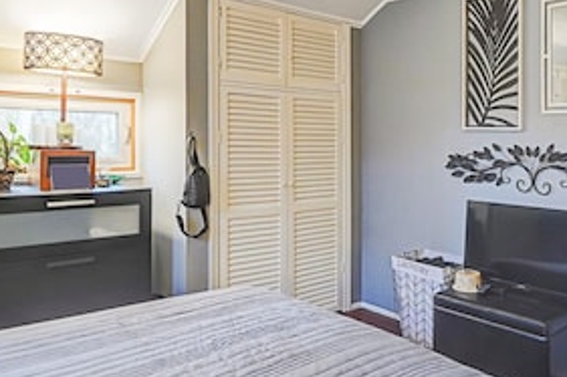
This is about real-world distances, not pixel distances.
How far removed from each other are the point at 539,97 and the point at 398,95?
1135 mm

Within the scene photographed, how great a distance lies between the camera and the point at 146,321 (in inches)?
78.9

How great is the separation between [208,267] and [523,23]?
2351 mm

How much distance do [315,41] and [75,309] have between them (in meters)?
2.18

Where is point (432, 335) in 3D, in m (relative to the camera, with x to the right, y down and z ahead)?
(0.88, 0.85, 2.96)

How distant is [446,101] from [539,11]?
0.84m

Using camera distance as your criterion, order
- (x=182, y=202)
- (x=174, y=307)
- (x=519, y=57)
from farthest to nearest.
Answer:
1. (x=182, y=202)
2. (x=519, y=57)
3. (x=174, y=307)

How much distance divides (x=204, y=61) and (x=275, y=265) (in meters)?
1.38

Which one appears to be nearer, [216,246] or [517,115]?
[517,115]

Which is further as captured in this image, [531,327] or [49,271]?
[49,271]

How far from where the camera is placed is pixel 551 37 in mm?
2580

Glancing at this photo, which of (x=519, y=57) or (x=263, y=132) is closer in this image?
(x=519, y=57)

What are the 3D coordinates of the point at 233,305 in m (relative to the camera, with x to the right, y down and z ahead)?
(-0.16, 0.44, 2.13)

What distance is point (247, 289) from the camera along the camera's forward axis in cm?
234

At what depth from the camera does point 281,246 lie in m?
3.62

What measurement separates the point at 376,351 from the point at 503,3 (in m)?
2.26

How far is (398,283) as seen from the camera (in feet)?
11.0

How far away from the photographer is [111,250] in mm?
3271

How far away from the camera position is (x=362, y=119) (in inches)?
156

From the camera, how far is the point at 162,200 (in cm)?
351

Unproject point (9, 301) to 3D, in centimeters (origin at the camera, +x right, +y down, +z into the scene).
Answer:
(-129, 54, 304)

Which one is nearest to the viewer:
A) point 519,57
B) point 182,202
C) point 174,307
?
point 174,307

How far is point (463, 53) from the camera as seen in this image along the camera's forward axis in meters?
3.11
